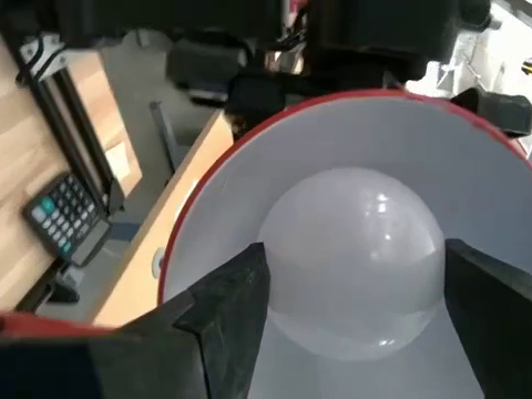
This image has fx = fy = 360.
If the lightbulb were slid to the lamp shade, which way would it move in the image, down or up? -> Up
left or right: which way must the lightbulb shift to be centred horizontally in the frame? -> Left
